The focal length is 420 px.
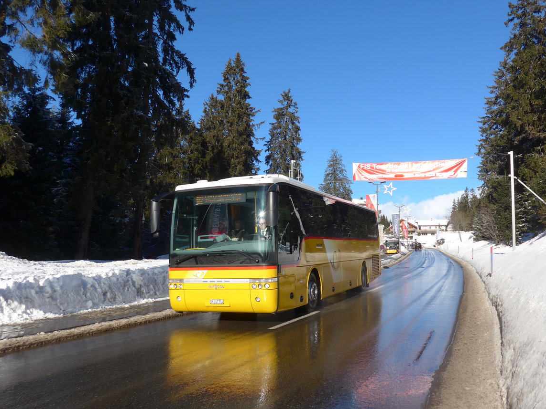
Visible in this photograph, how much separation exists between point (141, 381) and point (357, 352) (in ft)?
11.2

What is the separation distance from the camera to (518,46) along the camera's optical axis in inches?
1451

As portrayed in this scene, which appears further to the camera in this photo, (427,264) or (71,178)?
(427,264)

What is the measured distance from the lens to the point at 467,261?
39.0 metres

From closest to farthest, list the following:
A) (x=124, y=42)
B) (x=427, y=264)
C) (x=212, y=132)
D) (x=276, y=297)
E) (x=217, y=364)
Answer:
(x=217, y=364) → (x=276, y=297) → (x=124, y=42) → (x=427, y=264) → (x=212, y=132)

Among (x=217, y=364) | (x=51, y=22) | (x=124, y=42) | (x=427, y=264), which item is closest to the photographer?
(x=217, y=364)

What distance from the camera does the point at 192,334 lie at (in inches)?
341

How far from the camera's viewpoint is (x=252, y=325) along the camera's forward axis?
9.57 m

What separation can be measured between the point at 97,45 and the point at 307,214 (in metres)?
19.7

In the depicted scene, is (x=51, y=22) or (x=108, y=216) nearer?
(x=51, y=22)

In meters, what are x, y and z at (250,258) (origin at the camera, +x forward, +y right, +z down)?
(8.91, -0.48, 1.15)

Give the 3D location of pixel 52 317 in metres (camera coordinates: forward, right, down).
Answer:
(9.81, -5.12, 2.62)

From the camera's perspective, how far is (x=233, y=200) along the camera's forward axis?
371 inches

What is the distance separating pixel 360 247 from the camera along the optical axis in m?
16.6

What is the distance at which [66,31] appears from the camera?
1822 cm

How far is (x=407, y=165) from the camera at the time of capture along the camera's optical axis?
27.5 metres

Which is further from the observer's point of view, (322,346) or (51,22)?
(51,22)

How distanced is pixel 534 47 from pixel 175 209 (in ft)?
107

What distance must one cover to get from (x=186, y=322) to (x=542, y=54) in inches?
1337

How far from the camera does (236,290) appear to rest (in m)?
8.93

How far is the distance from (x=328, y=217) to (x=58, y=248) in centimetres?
2633

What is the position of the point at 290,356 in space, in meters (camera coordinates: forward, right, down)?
(6.73, 0.29, 2.44)

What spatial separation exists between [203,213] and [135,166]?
16384 millimetres
